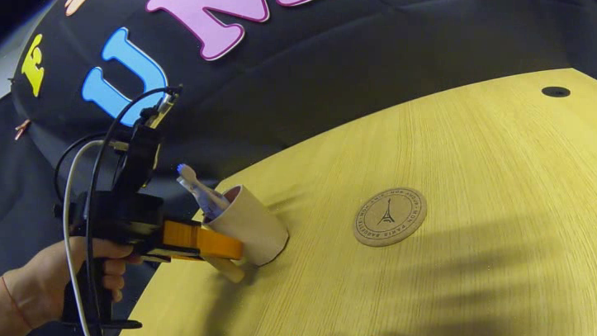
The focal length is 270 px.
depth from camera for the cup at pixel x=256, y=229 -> approx. 331 mm
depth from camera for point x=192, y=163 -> approx. 826 mm
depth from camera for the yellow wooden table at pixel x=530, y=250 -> approx. 141 mm
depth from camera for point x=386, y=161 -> approx. 392 mm
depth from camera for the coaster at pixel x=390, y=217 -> approx. 281 mm
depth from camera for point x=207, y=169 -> approx. 840 mm
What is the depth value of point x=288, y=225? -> approx. 399 mm
